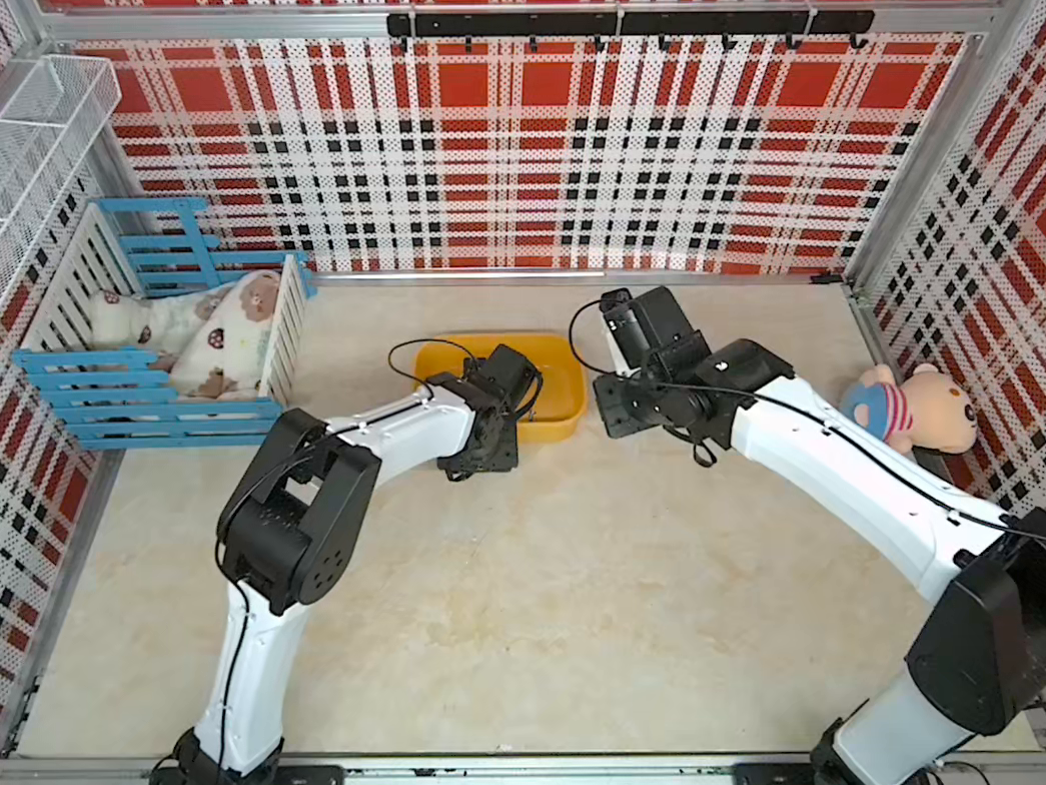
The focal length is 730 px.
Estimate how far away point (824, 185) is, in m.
1.152
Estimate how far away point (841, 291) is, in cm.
123.2
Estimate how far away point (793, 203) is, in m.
1.179
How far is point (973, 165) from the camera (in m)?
1.002
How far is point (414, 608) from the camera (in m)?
0.884
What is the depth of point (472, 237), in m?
1.254
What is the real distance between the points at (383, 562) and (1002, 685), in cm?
65.5
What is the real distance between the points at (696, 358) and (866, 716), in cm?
32.3
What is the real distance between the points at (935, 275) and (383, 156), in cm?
84.0
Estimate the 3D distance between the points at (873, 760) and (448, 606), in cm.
45.9
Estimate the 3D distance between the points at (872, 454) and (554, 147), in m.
0.724
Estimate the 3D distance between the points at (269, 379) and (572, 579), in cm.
47.3
